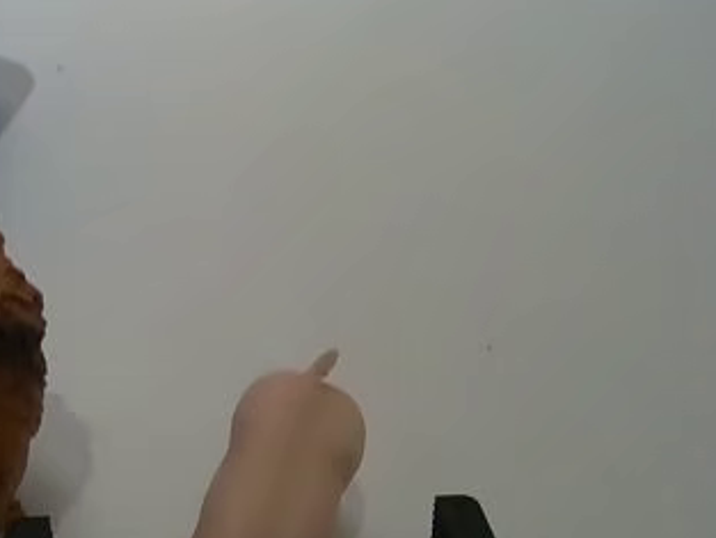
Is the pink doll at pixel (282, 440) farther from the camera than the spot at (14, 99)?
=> nope
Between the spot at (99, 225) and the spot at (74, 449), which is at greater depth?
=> The spot at (99, 225), I'd say.
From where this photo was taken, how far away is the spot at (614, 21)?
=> The depth is 397 millimetres.
